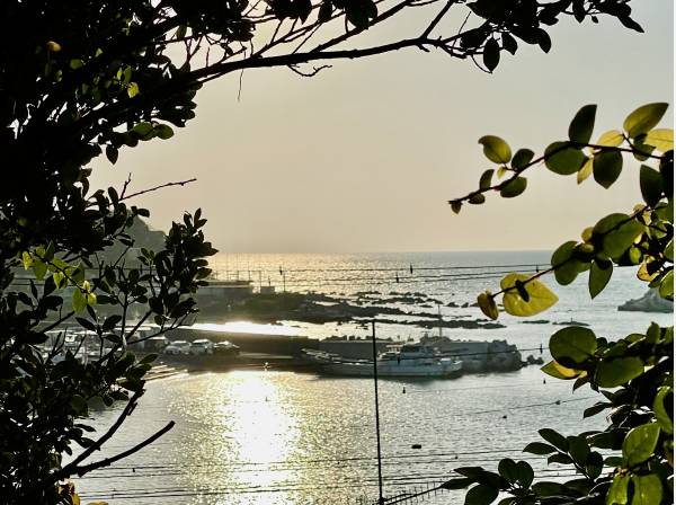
What is the length of the thin twig located at 159,187 at its widest or tallest, whichever is longer in metres? Just the number. 0.20
Tell me the distance from the camera to the thin twig located at 159,187. I need it in metres. Just the number. 2.76
